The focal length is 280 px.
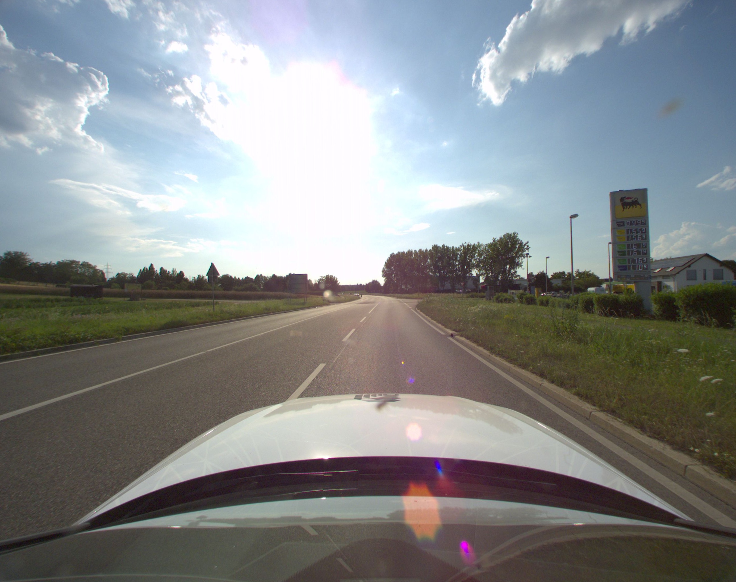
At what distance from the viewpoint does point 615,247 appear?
15.0 m

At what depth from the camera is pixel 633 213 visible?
48.5 feet

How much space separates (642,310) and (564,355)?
14009mm

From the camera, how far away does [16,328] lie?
294 inches

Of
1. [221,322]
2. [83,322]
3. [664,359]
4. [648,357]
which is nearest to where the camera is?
[664,359]

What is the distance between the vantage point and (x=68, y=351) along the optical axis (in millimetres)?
7563

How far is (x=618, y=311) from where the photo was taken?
1449 centimetres

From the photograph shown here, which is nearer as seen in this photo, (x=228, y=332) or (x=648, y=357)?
(x=648, y=357)

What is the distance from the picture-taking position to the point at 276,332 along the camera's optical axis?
36.0 ft

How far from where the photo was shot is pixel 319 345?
814cm

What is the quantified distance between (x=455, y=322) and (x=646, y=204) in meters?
13.1

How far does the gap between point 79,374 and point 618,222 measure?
21998 millimetres

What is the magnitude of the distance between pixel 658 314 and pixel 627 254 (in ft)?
12.4

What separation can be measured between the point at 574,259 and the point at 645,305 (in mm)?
9218

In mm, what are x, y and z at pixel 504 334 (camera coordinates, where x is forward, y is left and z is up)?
(8400, -3993, -1342)

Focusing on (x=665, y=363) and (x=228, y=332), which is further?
(x=228, y=332)

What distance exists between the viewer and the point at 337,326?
12722mm

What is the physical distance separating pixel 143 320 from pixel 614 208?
77.2 ft

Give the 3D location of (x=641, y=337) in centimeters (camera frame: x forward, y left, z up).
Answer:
(595, -579, -102)

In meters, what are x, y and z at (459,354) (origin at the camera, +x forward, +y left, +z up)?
(6.82, -2.13, -1.59)

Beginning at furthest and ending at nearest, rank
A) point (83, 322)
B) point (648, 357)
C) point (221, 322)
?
point (221, 322)
point (83, 322)
point (648, 357)

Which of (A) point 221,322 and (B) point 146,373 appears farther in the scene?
(A) point 221,322

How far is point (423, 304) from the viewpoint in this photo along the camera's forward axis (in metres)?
25.1
